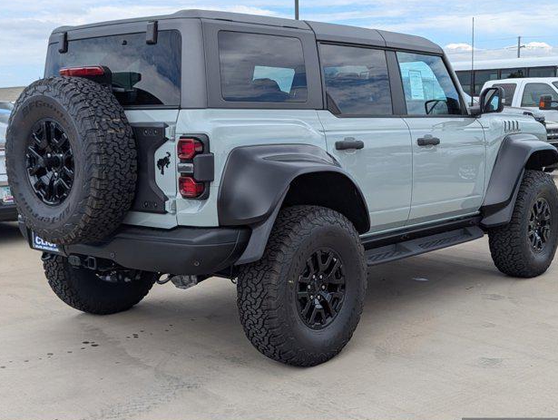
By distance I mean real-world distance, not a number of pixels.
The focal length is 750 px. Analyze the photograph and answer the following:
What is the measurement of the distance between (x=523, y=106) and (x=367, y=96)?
38.0ft

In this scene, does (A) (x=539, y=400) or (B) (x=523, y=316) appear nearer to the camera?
(A) (x=539, y=400)

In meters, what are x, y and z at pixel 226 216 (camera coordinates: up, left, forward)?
(-0.03, 0.27, 3.83)

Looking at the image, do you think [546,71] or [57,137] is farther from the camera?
[546,71]

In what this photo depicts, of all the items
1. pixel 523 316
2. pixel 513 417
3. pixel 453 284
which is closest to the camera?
pixel 513 417

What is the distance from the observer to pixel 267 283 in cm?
391

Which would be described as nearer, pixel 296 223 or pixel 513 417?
pixel 513 417

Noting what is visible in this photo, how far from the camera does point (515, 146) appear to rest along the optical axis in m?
6.06

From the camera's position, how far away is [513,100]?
51.2 ft

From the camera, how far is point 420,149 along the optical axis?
16.9 feet

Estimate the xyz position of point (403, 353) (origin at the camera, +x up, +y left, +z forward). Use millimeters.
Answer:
(-834, -724, 4366)

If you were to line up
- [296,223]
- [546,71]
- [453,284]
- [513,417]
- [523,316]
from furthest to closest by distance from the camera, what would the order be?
[546,71], [453,284], [523,316], [296,223], [513,417]

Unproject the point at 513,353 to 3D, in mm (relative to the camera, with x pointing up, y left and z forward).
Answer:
(-828, -1353, 4332)

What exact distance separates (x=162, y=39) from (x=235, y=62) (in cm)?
41

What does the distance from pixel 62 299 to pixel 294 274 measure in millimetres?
1971

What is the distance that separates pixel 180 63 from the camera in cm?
395

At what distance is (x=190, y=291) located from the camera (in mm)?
5931

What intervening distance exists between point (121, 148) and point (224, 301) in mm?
2095

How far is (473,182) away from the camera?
575 cm

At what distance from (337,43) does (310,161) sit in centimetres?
107

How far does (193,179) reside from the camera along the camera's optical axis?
3.79 meters

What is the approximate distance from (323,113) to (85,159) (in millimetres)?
1517

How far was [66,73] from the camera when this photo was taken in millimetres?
4195
